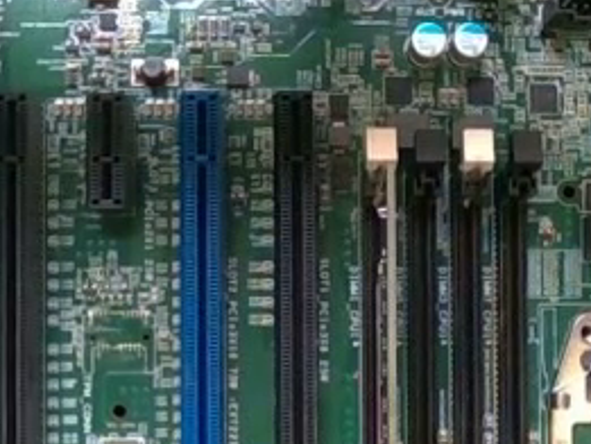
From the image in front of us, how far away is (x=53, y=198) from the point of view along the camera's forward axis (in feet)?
0.67

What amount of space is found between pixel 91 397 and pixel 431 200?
88 millimetres

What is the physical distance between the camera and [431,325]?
200 millimetres

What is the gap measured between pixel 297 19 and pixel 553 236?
77mm

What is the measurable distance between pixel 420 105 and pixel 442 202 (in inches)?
0.92

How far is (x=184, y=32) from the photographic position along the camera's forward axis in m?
0.21

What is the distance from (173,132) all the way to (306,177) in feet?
0.11

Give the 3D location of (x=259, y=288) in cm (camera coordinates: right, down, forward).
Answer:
(-0.8, 1.5, 20.2)

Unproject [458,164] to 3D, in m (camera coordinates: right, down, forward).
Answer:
(0.037, -0.013, 0.201)

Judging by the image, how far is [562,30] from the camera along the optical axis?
20.9 centimetres

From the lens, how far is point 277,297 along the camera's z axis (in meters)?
0.20

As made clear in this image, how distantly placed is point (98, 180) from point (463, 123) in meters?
0.08

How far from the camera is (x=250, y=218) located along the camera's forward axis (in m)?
0.20

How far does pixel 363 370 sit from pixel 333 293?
0.061 ft

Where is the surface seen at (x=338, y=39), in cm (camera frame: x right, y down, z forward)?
(1.0, -4.1, 20.9)

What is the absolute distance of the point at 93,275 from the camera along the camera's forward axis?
0.666ft

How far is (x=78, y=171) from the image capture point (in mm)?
205

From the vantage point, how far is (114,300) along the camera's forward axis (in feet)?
0.66
